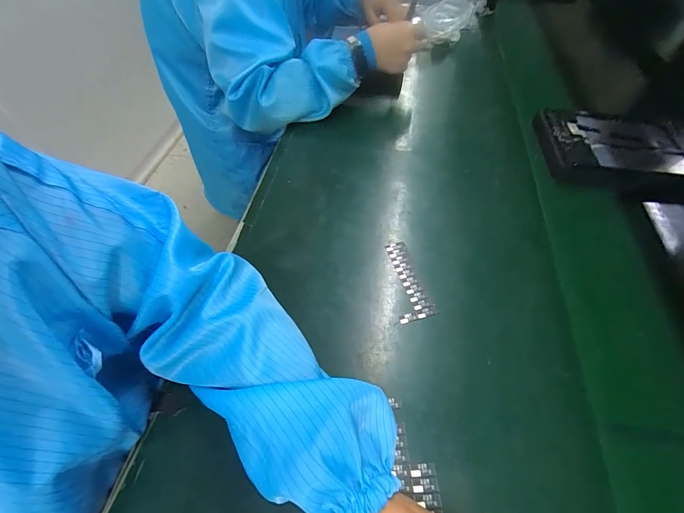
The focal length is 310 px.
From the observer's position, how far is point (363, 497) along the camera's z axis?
184 mm

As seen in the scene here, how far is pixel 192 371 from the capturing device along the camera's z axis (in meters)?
0.255

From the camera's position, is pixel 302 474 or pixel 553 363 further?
pixel 553 363

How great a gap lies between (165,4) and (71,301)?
1.825 feet

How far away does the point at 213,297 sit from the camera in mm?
255

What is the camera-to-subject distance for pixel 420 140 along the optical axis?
20.32 inches

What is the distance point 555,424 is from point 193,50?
737mm

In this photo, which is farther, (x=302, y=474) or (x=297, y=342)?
(x=297, y=342)

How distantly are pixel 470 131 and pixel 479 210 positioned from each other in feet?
0.563

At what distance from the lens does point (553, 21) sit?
1014 millimetres

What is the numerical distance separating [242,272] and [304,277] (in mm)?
88

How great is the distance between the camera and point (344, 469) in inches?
7.45

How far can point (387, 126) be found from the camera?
557 mm

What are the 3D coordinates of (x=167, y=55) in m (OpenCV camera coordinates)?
(-0.329, -0.381, 0.593)

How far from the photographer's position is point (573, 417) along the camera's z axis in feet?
0.910

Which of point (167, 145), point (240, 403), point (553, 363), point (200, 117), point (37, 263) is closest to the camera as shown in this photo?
point (37, 263)

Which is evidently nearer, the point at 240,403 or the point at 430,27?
the point at 240,403

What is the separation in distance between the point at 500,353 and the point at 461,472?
0.112m

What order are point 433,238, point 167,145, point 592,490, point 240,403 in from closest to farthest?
point 240,403, point 592,490, point 433,238, point 167,145

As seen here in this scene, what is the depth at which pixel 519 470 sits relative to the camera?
256 mm

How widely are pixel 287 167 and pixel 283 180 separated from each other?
3.2 centimetres

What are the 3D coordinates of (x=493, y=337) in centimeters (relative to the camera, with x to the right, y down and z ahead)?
(15.2, 8.1, 31.4)

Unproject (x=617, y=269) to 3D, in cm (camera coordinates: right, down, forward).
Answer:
(34.6, 1.6, 39.4)
